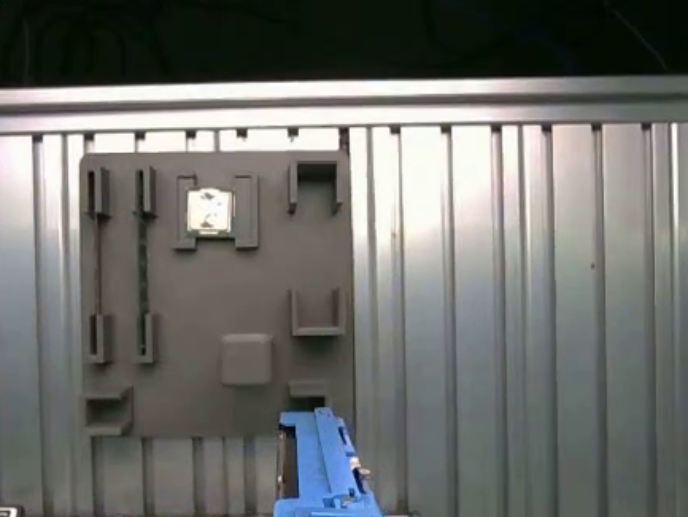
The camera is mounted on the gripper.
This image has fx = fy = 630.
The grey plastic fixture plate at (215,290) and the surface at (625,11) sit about 130.7 cm from each other.
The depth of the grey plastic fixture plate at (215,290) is 47.2 cm.
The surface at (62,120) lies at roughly 48.1 cm from the camera.
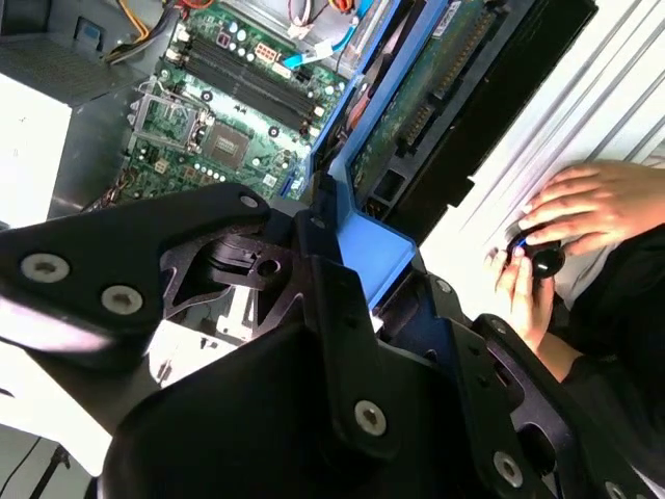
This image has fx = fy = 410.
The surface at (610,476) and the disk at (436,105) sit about 9.9 cm from each other.
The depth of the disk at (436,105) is 12.0 cm.
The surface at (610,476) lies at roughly 8.3 cm from the camera.
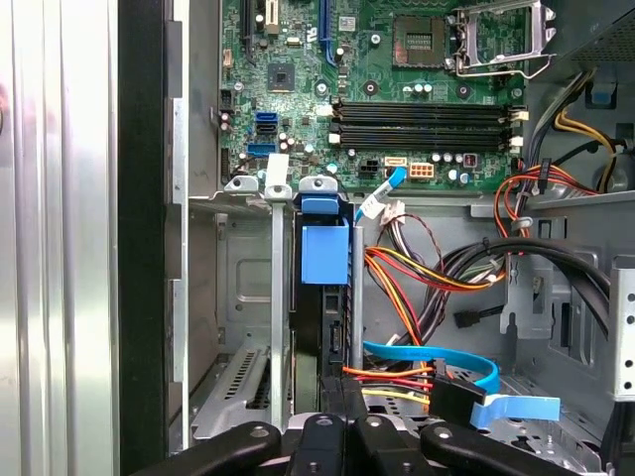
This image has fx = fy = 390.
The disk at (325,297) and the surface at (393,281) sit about 9.6 cm from each other.
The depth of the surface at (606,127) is 32.6 cm.
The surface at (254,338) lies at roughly 33.1 cm from the camera.
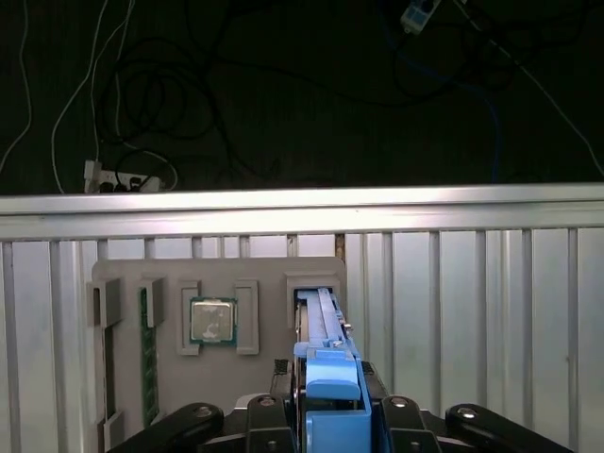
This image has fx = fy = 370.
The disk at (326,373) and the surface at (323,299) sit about 10.3 cm from each other.
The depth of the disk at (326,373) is 12.6 cm.
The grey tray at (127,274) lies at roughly 30.2 cm from the camera.
